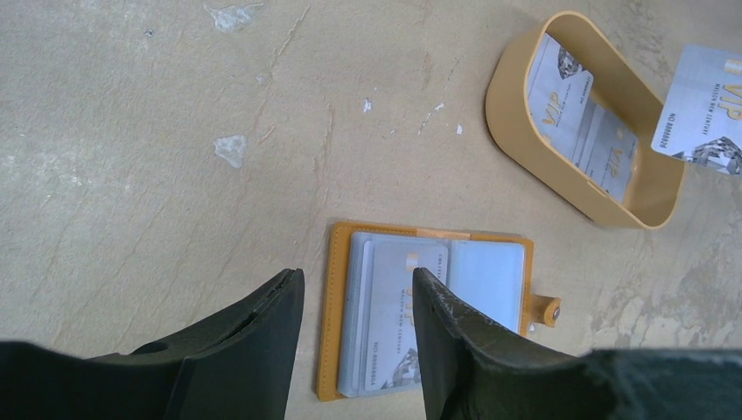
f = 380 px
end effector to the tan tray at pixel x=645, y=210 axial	14 cm
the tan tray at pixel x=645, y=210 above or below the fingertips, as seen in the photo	above
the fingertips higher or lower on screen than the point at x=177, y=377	higher
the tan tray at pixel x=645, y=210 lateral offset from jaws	right 24 cm
